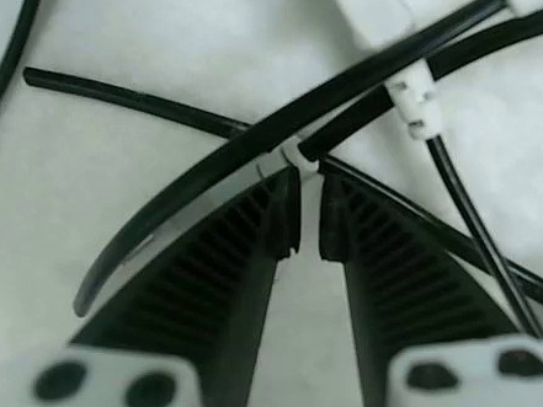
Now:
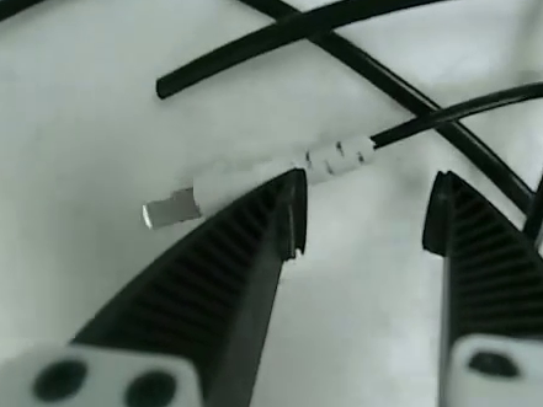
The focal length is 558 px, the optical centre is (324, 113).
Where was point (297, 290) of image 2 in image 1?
hidden
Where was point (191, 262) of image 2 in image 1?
on the gripper
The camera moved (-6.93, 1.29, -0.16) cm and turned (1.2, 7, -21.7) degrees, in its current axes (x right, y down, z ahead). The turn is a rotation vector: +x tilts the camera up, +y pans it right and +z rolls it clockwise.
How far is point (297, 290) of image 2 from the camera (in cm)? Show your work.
Match in image 1: hidden, so can't triangulate
Depth by eye ≈ 16.0 cm
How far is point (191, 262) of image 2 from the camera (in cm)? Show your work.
Match in image 1: it moves with the camera, so can't triangulate
Depth by eye ≈ 10.1 cm
